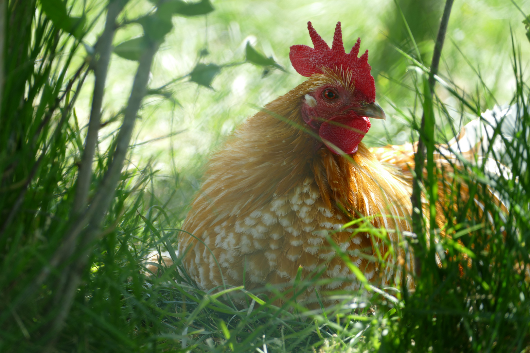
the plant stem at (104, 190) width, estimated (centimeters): 0.9
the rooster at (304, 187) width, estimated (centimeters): 21.9
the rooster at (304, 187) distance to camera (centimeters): 44.9
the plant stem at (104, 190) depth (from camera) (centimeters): 32.4
